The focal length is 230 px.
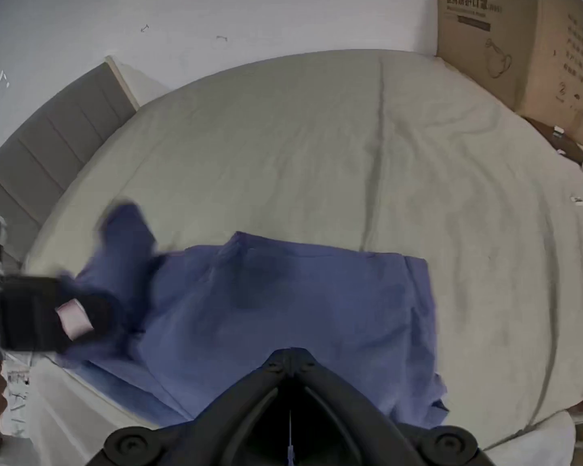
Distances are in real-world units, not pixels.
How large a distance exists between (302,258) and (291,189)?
0.337 ft

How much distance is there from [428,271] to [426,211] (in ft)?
0.245

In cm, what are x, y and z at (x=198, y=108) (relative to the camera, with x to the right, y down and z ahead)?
(-25.8, -36.0, 56.3)

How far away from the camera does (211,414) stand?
0.167ft

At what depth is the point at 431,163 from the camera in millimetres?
262

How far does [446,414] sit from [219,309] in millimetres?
202

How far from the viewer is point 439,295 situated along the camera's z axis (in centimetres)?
16.7

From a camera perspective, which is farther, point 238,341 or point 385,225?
point 385,225

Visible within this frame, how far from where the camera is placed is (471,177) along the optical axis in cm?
23.8

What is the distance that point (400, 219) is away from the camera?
22.0 cm

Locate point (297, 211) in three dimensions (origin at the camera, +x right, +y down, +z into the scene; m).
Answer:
(0.007, -0.023, 0.251)

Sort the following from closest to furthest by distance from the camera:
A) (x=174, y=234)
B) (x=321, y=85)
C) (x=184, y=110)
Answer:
(x=174, y=234), (x=321, y=85), (x=184, y=110)

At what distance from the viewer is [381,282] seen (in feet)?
0.565

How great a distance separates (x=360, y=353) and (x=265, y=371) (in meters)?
0.086

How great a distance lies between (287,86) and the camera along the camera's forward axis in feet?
1.697

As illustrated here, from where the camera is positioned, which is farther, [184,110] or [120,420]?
[184,110]

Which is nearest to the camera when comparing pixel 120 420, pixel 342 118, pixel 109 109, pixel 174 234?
pixel 120 420

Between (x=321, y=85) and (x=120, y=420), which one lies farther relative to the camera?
(x=321, y=85)

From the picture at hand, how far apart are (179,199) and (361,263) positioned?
267 mm

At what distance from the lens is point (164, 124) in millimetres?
564

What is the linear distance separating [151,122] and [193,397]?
0.822m

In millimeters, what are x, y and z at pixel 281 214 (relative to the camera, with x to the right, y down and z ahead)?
(-11, -20, 253)

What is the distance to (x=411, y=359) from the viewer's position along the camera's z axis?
0.127 m
